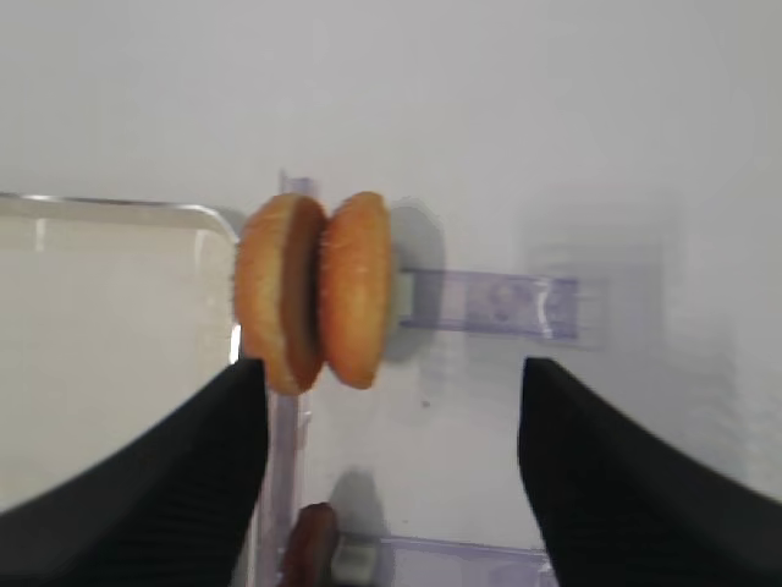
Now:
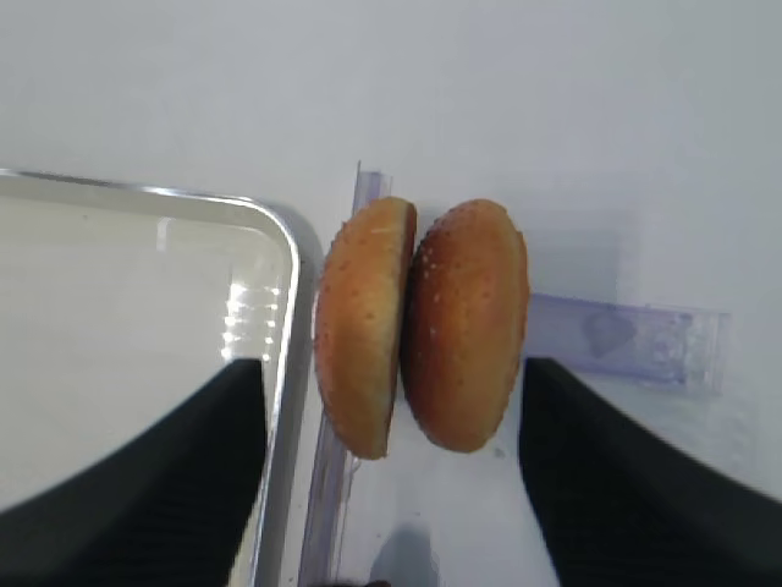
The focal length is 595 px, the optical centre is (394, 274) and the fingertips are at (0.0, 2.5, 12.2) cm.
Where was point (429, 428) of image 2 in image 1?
[333, 368]
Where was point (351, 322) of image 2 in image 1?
[247, 283]
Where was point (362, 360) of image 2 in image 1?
[256, 310]
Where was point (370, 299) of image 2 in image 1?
[260, 265]
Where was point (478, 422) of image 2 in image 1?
[361, 359]
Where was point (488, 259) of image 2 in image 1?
[359, 235]
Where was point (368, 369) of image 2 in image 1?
[263, 317]
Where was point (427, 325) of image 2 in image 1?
[320, 288]
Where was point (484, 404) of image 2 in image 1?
[364, 344]
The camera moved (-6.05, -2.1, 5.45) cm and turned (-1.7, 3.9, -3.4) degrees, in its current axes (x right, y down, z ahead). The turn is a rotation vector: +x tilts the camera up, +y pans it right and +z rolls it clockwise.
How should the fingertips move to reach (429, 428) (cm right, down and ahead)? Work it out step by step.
Same point in image 1: (333, 368)
Lens distortion: small
With the camera's turn undone = (333, 368) rotated by (1.7, -3.9, 3.4) degrees = (287, 346)
Disparity in x = 287 - 429 = -142 px
Pixels from centre = 287 - 394 = -107 px
Depth = (focal length * move right - pixels from centre * move ahead) / disparity = (595 * (-6.05) - (-107) * 5.45) / (-142) = (-3599.75 - (-583.15)) / (-142) = -3016.6 / (-142) = 21.2 cm
Right of the camera = (x - centre x) * depth / focal length = (429 - 394) * 21.2 / 595 = 1.2 cm
Down from the camera = (y - centre y) * depth / focal length = (428 - 274) * 21.2 / 595 = 5.5 cm
Offset = (right, down, depth) - fingertips = (1.2, 5.5, 21.2) - (0.0, 2.5, 12.2) = (1.2, 3.0, 9.0) cm
Between the fingers? no
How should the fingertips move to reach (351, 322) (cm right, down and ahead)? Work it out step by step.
Same point in image 1: (247, 283)
Lens distortion: small
With the camera's turn undone = (247, 283) rotated by (1.7, -3.9, 3.4) degrees = (203, 255)
Disparity in x = 203 - 351 = -148 px
Pixels from centre = 203 - 394 = -191 px
Depth = (focal length * move right - pixels from centre * move ahead) / disparity = (595 * (-6.05) - (-191) * 5.45) / (-148) = (-3599.75 - (-1040.95)) / (-148) = -2558.8 / (-148) = 17.3 cm
Right of the camera = (x - centre x) * depth / focal length = (351 - 394) * 17.3 / 595 = -1.3 cm
Down from the camera = (y - centre y) * depth / focal length = (322 - 274) * 17.3 / 595 = 1.4 cm
Offset = (right, down, depth) - fingertips = (-1.3, 1.4, 17.3) - (0.0, 2.5, 12.2) = (-1.3, -1.1, 5.1) cm
Between the fingers? no
